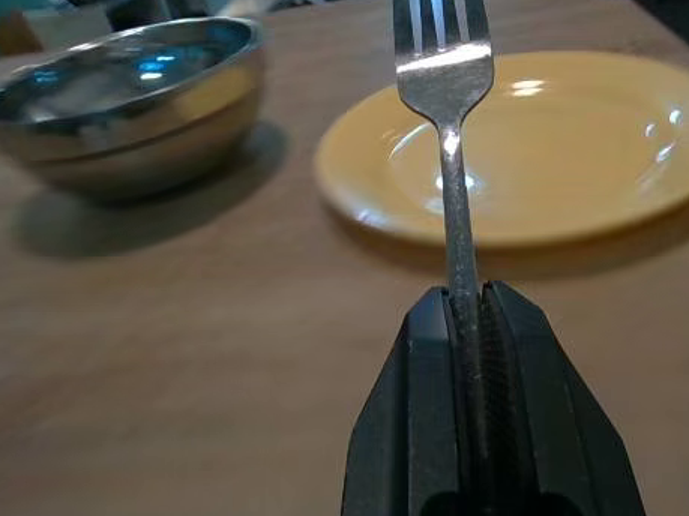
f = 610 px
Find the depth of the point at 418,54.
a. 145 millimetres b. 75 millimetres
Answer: a.
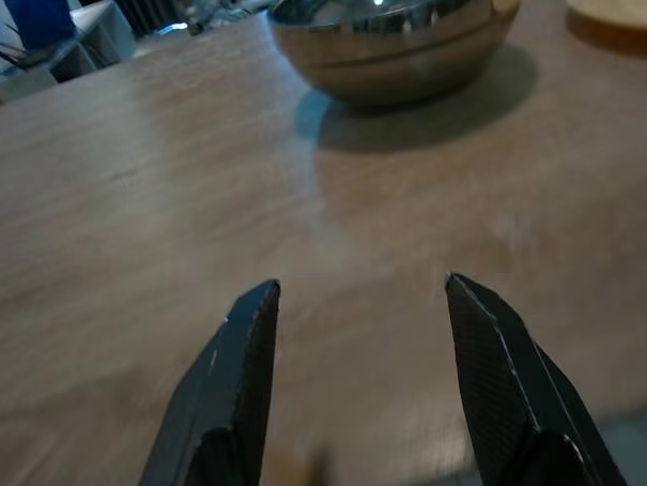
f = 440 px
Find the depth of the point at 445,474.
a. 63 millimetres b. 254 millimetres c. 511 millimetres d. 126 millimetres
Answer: d.
